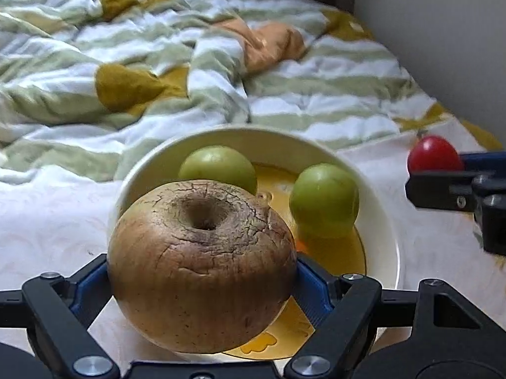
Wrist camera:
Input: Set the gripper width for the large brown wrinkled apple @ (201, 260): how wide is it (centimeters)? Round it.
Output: 6 centimeters
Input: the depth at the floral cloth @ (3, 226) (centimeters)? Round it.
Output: 25 centimeters
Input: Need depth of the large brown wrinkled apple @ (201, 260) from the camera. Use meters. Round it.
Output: 0.11 meters
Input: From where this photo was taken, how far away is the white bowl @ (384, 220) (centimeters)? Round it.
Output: 24 centimeters
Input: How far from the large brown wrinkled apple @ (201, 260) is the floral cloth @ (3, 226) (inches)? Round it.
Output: 8 inches
